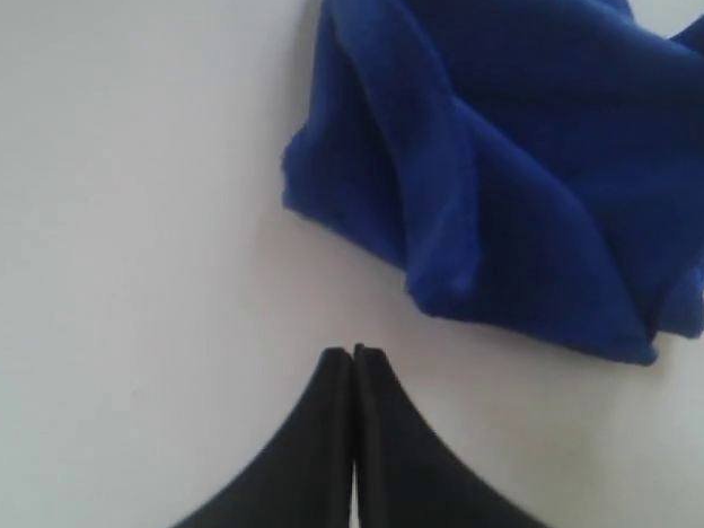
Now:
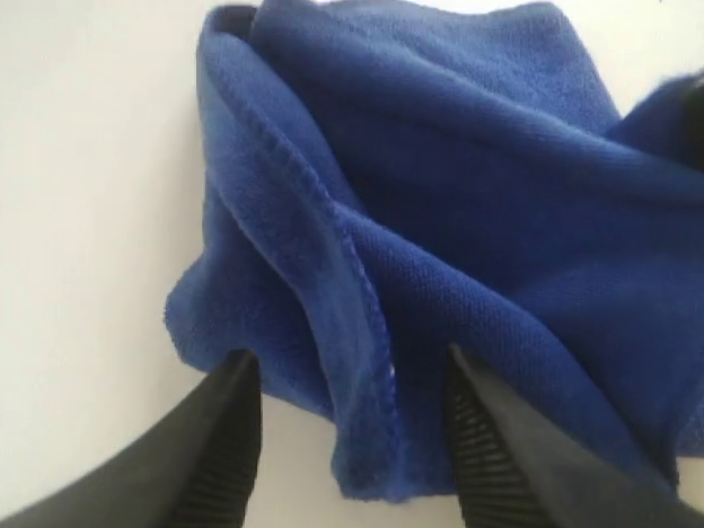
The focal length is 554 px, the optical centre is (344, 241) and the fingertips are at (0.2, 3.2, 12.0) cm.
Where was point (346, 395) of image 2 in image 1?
[428, 230]
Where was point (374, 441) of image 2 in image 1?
[453, 256]
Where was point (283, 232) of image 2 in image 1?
[398, 100]
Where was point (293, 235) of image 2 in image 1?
[405, 104]
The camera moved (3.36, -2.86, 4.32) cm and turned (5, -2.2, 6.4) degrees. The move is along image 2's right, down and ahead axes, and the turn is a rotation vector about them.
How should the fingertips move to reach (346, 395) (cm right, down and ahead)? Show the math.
In image 1: (428, 230)
Lens distortion: small
Without the rotation = (428, 230) rotated by (-5, 2.2, -6.4) degrees = (451, 268)
Parallax in y = 268 − 395 = -127 px
Pixels from centre = 268 − 241 = 27 px
Depth = (focal length × move down − pixels from centre × move ahead) ÷ parallax = (554 × (-2.86) − 27 × 4.32) ÷ (-127) = (-1584.44 − 116.64) ÷ (-127) = -1701.08 ÷ (-127) = 13.4 cm
Right of the camera = (x − centre x) × depth ÷ focal length = (346 − 344) × 13.4 ÷ 554 = 0.0 cm
Down from the camera = (y − centre y) × depth ÷ focal length = (395 − 241) × 13.4 ÷ 554 = 3.7 cm
From the fingertips = (right, down, depth) − fingertips = (0.0, 3.7, 13.4) − (0.2, 3.2, 12.0) = (-0.2, 0.5, 1.4) cm
Between the fingers? maybe
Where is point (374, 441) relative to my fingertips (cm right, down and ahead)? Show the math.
In image 1: (453, 256)
Lens distortion: small
Without the rotation = (453, 256) rotated by (-5, 2.2, -6.4) degrees = (480, 291)
Parallax in y = 291 − 441 = -150 px
Pixels from centre = 291 − 241 = 50 px
Depth = (focal length × move down − pixels from centre × move ahead) ÷ parallax = (554 × (-2.86) − 50 × 4.32) ÷ (-150) = (-1584.44 − 216) ÷ (-150) = -1800.44 ÷ (-150) = 12.0 cm
Right of the camera = (x − centre x) × depth ÷ focal length = (374 − 344) × 12.0 ÷ 554 = 0.6 cm
Down from the camera = (y − centre y) × depth ÷ focal length = (441 − 241) × 12.0 ÷ 554 = 4.3 cm
From the fingertips = (right, down, depth) − fingertips = (0.6, 4.3, 12.0) − (0.2, 3.2, 12.0) = (0.4, 1.1, 0.0) cm
Between the fingers? maybe
